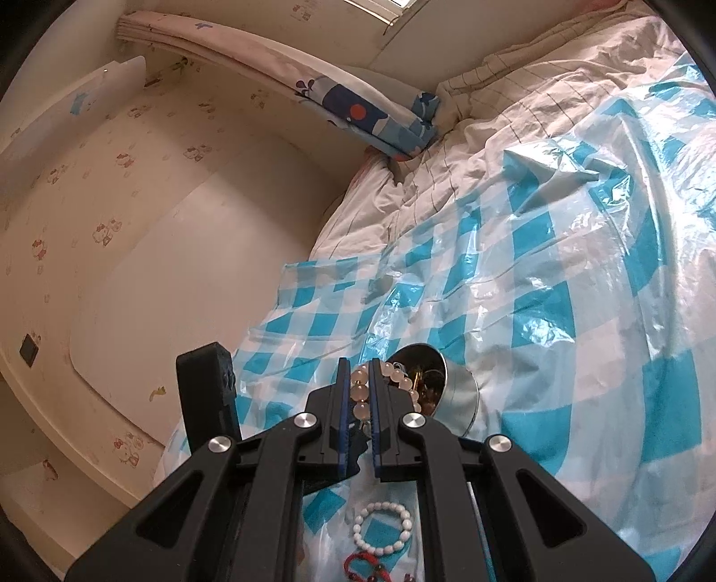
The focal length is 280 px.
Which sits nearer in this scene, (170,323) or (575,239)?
(575,239)

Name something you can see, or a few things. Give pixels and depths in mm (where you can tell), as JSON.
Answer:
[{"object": "red cord bracelet", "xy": [362, 567]}, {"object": "bowl", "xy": [456, 389], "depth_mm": 195}]

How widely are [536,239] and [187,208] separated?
1.09 metres

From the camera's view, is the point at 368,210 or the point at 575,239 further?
the point at 368,210

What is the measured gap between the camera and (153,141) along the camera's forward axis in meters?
0.83

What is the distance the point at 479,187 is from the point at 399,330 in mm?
284

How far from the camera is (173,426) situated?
64.9cm

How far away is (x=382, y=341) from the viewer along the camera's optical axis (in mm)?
369

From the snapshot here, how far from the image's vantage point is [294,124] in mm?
1086

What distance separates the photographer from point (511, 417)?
0.532 ft

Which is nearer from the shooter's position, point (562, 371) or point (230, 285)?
point (562, 371)

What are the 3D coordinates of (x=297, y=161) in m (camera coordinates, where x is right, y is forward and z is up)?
(-0.295, 1.168, 0.660)

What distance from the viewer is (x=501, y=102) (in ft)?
1.71

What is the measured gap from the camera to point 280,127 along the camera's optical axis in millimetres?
1116

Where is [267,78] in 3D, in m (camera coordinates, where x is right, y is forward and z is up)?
(-0.336, 0.719, 0.809)

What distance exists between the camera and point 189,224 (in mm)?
858

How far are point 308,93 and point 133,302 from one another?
0.92m

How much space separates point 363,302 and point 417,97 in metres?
0.74
